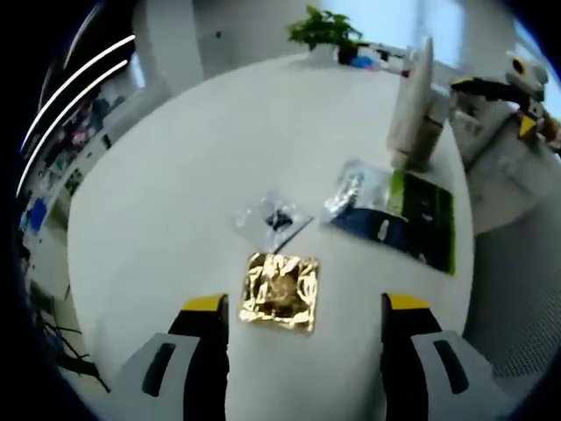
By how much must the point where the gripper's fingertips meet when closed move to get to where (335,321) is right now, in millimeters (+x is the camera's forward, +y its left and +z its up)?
(4, -32, -33)

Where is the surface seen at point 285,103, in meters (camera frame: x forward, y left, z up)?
(0.370, 0.030, 0.258)

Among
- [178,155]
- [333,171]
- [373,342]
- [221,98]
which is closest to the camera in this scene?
[373,342]

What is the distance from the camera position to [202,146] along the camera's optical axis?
28.8 centimetres

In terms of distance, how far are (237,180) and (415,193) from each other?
0.224m

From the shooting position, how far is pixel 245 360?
0.367ft

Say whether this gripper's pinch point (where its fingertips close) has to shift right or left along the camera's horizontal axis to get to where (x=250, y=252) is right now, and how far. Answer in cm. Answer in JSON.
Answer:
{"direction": "left", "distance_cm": 4.2}

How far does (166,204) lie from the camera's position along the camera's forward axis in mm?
213

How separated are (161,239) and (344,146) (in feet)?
0.915

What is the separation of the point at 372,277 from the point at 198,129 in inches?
16.70

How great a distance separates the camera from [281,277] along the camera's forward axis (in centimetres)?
15.3

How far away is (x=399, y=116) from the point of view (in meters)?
0.173

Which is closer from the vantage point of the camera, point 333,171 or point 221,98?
point 333,171

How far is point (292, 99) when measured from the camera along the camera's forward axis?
1.256 ft

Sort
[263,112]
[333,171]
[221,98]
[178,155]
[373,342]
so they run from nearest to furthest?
1. [373,342]
2. [333,171]
3. [178,155]
4. [263,112]
5. [221,98]

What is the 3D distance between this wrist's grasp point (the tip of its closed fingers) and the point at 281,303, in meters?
0.028

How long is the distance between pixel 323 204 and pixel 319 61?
3.246 feet

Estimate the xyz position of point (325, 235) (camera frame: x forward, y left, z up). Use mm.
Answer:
(174, -26, -18)

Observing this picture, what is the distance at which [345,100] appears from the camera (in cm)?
37.0

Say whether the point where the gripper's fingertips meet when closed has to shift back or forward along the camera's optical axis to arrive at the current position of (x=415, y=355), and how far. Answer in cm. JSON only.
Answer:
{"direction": "back", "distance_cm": 7.7}

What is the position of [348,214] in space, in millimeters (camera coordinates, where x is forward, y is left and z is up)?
(183, -50, 1)

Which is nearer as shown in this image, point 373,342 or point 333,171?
point 373,342

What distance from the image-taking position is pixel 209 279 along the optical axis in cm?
15.3

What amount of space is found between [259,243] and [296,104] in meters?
0.331

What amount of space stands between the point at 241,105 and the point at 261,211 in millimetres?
350

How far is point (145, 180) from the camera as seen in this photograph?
10.10 inches
